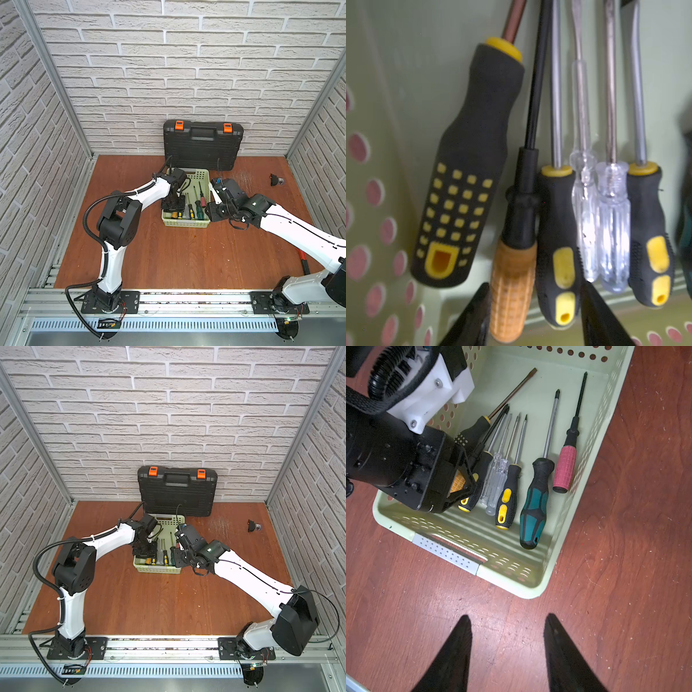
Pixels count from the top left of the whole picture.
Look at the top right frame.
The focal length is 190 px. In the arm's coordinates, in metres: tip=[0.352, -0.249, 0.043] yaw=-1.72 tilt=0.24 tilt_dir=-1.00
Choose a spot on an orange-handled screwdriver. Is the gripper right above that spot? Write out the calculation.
Orange-handled screwdriver: at (510, 287)
Spot straight below the gripper: (538, 283)
Offset right in the image ≈ -0.013 m
Offset up in the image ≈ 0.001 m
Image right, in the arm's axes = (cos(yaw), sin(yaw)) = (cos(-1.72), sin(-1.72)) = (-0.149, -0.989)
Image up, in the arm's axes = (-sin(yaw), cos(yaw)) = (0.989, -0.149)
Move = offset right × image right + offset up × image up = -0.013 × (-0.149, -0.989) + 0.001 × (0.989, -0.149) = (0.003, 0.013) m
Target = tip + move = (0.352, -0.249) + (0.003, 0.013) = (0.355, -0.236) m
Distance to move = √(0.003² + 0.013²) = 0.013 m
Lined up (within 0.02 m)? 0.013 < 0.02, so yes
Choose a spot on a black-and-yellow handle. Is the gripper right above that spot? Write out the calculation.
Black-and-yellow handle: at (560, 270)
Spot straight below the gripper: (538, 283)
Offset right in the image ≈ 0.011 m
Offset up in the image ≈ 0.007 m
Image right, in the arm's axes = (cos(yaw), sin(yaw)) = (cos(-1.72), sin(-1.72)) = (-0.149, -0.989)
Image up, in the arm's axes = (-sin(yaw), cos(yaw)) = (0.989, -0.149)
Move = offset right × image right + offset up × image up = 0.011 × (-0.149, -0.989) + 0.007 × (0.989, -0.149) = (0.005, -0.012) m
Target = tip + move = (0.352, -0.249) + (0.005, -0.012) = (0.357, -0.261) m
Distance to move = √(0.005² + (-0.012)²) = 0.013 m
Lined up (within 0.02 m)? 0.013 < 0.02, so yes
